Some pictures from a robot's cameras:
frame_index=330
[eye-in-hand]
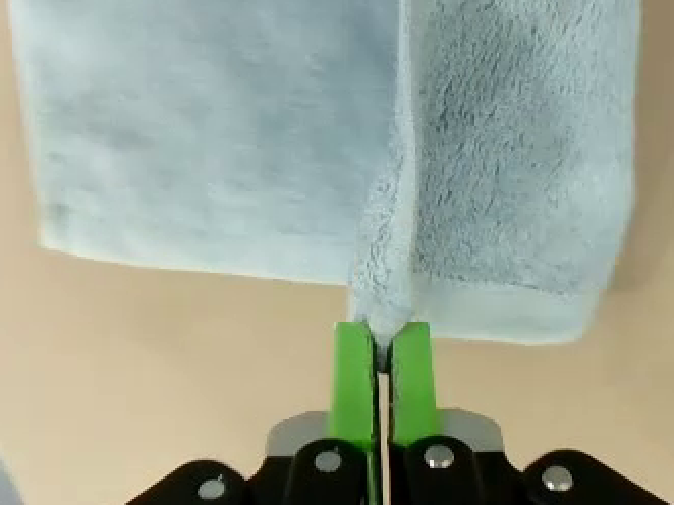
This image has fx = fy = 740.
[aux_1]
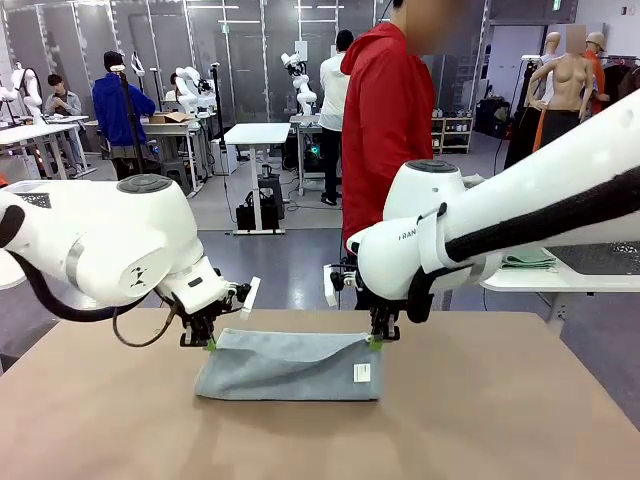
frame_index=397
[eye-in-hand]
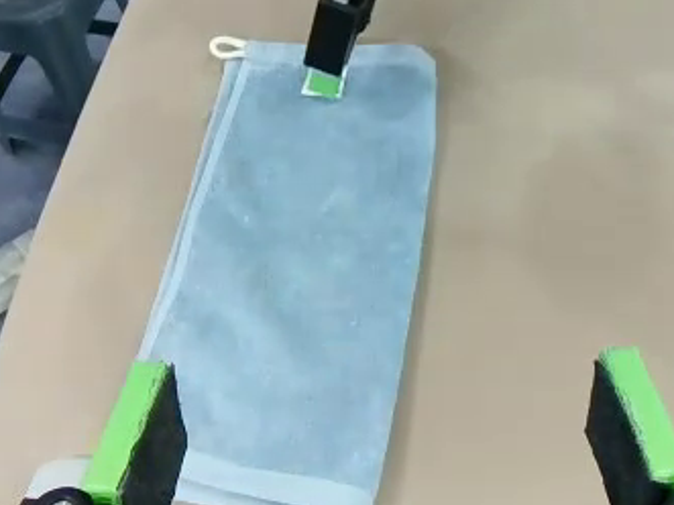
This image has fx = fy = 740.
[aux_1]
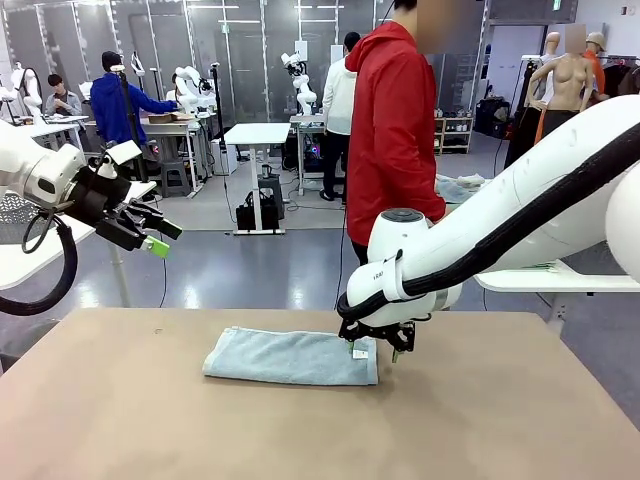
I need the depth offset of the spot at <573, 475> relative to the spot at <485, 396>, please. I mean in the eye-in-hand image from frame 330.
-16.2 cm
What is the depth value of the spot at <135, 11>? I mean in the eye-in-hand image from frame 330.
24.6 cm
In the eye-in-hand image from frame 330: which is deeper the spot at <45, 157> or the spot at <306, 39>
The spot at <45, 157>
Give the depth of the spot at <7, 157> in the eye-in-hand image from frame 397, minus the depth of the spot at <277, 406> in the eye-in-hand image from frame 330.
133.6 cm
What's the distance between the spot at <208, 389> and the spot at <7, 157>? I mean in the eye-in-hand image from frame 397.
141.1 cm
